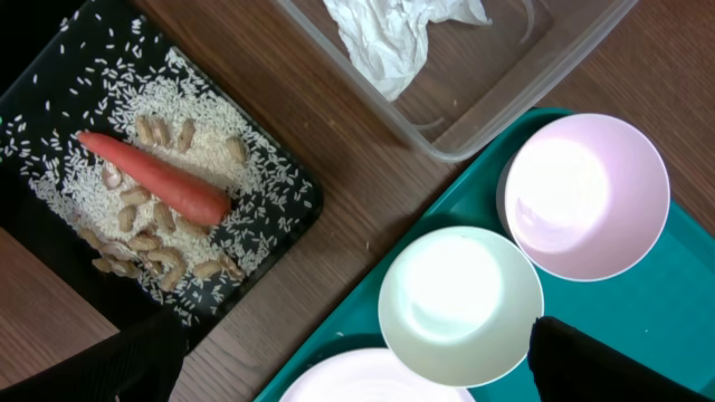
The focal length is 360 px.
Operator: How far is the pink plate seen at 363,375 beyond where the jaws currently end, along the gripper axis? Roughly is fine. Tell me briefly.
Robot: 5 inches in the pointing direction.
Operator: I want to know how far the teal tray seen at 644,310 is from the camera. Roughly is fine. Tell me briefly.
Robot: 12 inches from the camera.
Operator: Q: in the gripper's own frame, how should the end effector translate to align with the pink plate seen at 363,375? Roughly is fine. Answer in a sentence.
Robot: The move is 0 inches right and 8 inches down.
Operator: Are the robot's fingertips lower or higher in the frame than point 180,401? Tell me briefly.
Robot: The robot's fingertips are higher in the frame.
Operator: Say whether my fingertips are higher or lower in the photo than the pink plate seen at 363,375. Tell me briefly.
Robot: In the photo, the fingertips appear higher than the pink plate seen at 363,375.
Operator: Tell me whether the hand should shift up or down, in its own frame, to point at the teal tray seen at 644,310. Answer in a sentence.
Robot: To aim directly at the teal tray seen at 644,310, the end effector must shift, in its own frame, down.
